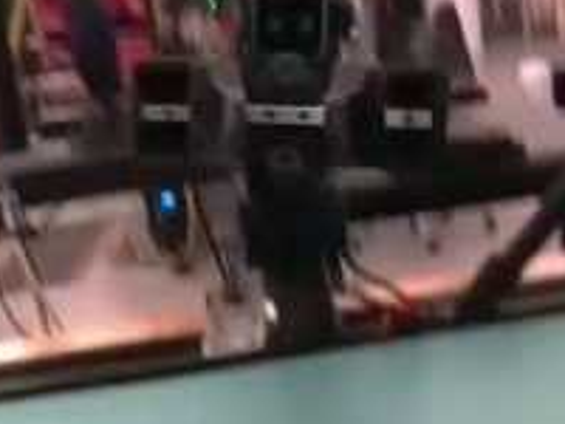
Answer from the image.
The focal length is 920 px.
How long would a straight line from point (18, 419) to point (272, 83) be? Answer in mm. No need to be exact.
Roughly 355 millimeters.

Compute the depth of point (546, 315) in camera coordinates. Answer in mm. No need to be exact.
I'd estimate 755 millimeters.

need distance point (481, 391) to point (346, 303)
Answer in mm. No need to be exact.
Roughly 173 millimeters.

